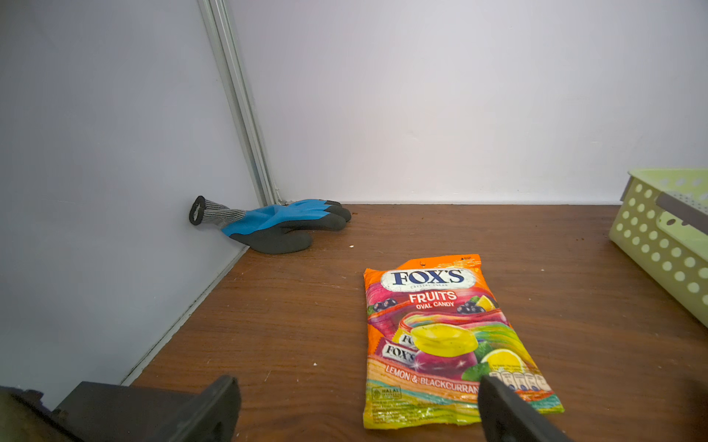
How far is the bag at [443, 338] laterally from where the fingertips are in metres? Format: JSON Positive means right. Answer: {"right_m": 0.08}
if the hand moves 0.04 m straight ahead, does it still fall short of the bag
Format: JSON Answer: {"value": true}
